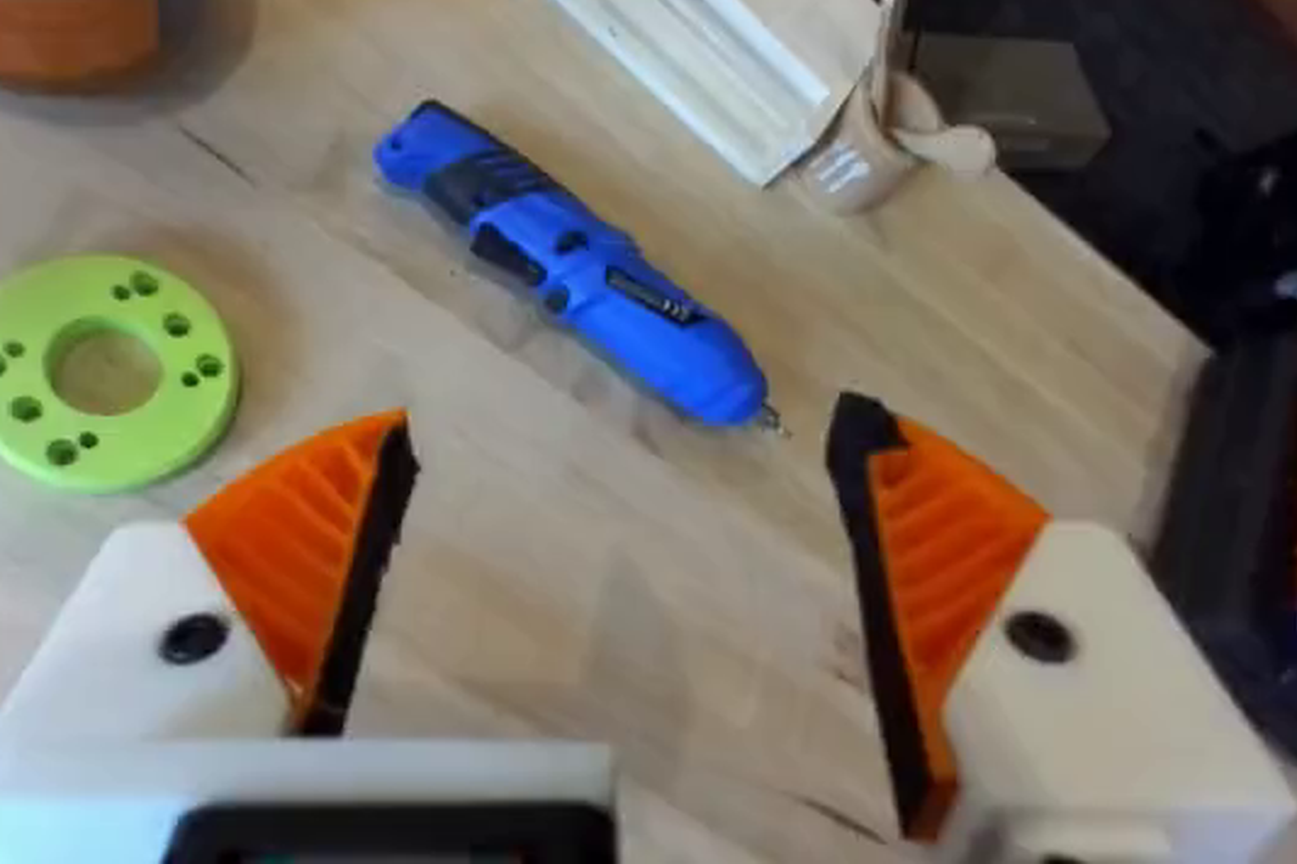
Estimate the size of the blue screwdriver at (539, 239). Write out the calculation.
True size ≈ 23.9 cm
Opposite edges: (395, 127), (778, 424)
Size in pixels = √((778 − 395)² + (424 − 127)²) = 485 px
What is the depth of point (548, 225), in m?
0.397
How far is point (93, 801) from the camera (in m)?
0.093
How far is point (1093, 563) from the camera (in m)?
0.131
